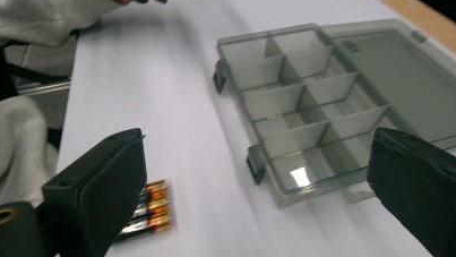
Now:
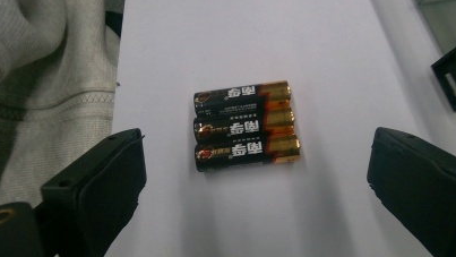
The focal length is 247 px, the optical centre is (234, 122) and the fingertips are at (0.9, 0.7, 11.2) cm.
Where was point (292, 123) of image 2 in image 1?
[166, 205]
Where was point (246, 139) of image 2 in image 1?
[137, 220]
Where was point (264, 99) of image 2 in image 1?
[150, 192]
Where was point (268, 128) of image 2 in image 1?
[152, 210]
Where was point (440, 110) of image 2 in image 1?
[254, 183]
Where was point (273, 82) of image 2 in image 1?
[156, 181]
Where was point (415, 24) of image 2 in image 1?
[242, 134]
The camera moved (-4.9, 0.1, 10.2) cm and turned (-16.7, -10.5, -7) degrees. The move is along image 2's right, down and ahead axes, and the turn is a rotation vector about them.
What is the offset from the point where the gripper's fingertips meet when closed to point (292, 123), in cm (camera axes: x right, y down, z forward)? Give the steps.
Match in image 1: (166, 205)
Lens distortion: small
Without the rotation = (166, 205) rotated by (16.7, 10.5, 7) degrees = (211, 123)
Shift in x = 211 − 292 = -81 px
Pixels from centre = 211 − 234 = -23 px
Depth = (focal length × move right − pixels from centre × move ahead) / shift = (247 × (-4.9) − (-23) × 10.2) / (-81) = (-1210.3 − (-234.6)) / (-81) = -975.7 / (-81) = 12.0 cm
Right of the camera = (x − centre x) × depth / focal length = (292 − 234) × 12.0 / 247 = 2.8 cm
Down from the camera = (y − centre y) × depth / focal length = (123 − 122) × 12.0 / 247 = 0.0 cm
From the fingertips = (right, down, depth) − fingertips = (2.8, 0.0, 12.0) − (0.9, 0.7, 11.2) = (1.9, -0.7, 0.8) cm
Between the fingers? maybe
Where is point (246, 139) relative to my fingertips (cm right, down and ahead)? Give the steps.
Match in image 1: (137, 220)
Lens distortion: small
Without the rotation = (137, 220) rotated by (16.7, 10.5, 7) degrees = (185, 132)
Shift in x = 185 − 246 = -61 px
Pixels from centre = 185 − 234 = -49 px
Depth = (focal length × move right − pixels from centre × move ahead) / shift = (247 × (-4.9) − (-49) × 10.2) / (-61) = (-1210.3 − (-499.8)) / (-61) = -710.5 / (-61) = 11.6 cm
Right of the camera = (x − centre x) × depth / focal length = (246 − 234) × 11.6 / 247 = 0.6 cm
Down from the camera = (y − centre y) × depth / focal length = (139 − 122) × 11.6 / 247 = 0.8 cm
From the fingertips = (right, down, depth) − fingertips = (0.6, 0.8, 11.6) − (0.9, 0.7, 11.2) = (-0.3, 0.1, 0.4) cm
Between the fingers? yes
